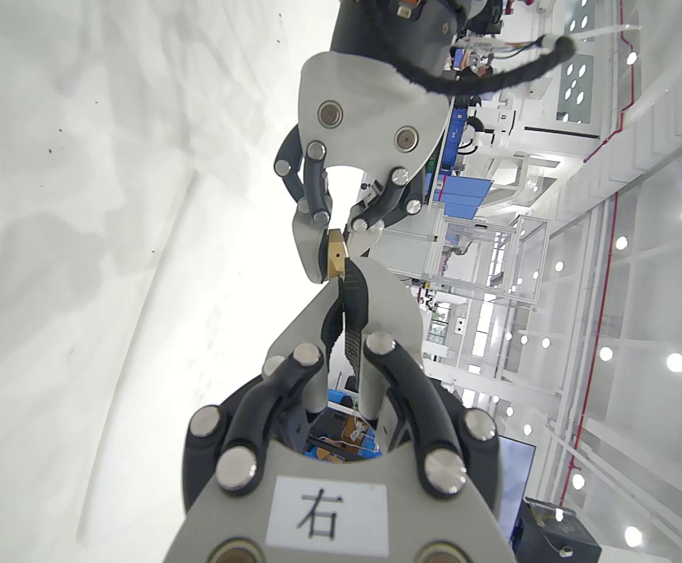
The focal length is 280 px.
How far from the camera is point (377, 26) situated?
0.105 meters

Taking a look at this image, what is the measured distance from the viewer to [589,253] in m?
5.808

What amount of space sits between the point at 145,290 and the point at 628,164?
670.1cm

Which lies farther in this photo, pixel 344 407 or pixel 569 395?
pixel 569 395

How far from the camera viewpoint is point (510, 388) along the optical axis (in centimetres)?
607.1

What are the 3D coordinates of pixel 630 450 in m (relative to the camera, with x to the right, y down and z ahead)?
(4.689, 2.723, 4.174)

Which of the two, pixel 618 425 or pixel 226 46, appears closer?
pixel 226 46

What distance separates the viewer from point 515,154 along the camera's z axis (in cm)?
597.8

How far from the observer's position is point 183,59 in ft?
0.593

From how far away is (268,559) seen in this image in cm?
5.0

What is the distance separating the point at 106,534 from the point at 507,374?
843.8 centimetres

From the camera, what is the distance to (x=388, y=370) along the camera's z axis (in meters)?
0.084

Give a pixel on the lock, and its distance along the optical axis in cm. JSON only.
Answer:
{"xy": [335, 260], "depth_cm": 14.6}

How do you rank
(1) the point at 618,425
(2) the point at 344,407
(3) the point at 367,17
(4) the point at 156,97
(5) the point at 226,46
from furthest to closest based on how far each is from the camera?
(1) the point at 618,425
(2) the point at 344,407
(5) the point at 226,46
(4) the point at 156,97
(3) the point at 367,17

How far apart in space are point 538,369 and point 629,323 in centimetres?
226.0

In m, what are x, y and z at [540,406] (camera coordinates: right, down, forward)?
(4.276, 2.665, 5.860)

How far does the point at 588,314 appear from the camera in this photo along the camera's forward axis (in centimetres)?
571.1

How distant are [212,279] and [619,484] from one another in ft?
22.894
